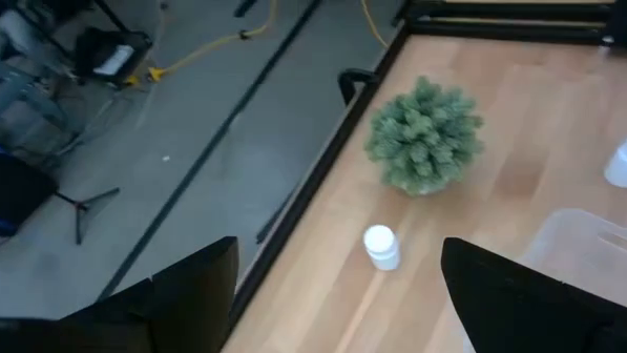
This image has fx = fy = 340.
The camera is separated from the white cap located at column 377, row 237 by 16 inches.
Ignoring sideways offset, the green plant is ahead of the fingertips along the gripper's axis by 12 inches.
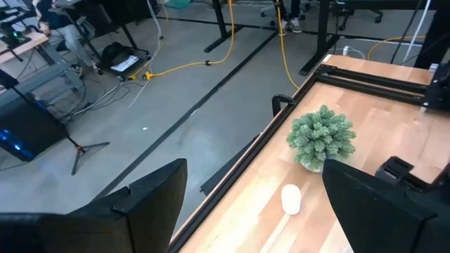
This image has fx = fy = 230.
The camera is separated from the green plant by 19 inches.
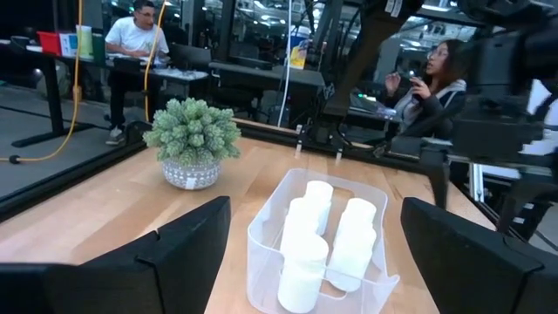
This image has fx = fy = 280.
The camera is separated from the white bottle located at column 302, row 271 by 10 inches.
